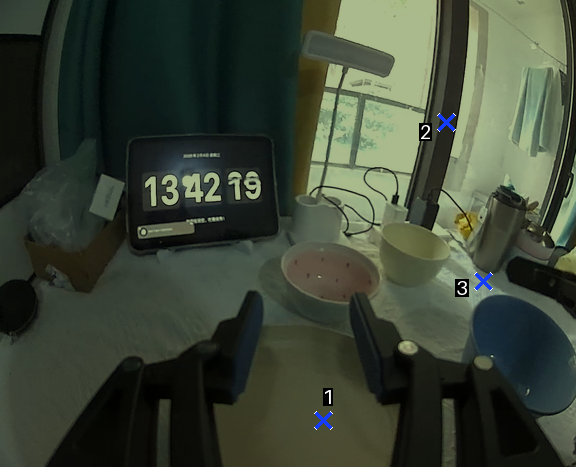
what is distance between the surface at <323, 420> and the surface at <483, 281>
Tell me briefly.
approx 0.399m
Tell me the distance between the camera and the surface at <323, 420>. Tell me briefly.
Somewhere near 0.179m.
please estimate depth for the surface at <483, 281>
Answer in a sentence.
Its depth is about 0.379m.
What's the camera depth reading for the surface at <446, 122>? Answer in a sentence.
It's roughly 0.513m from the lens.
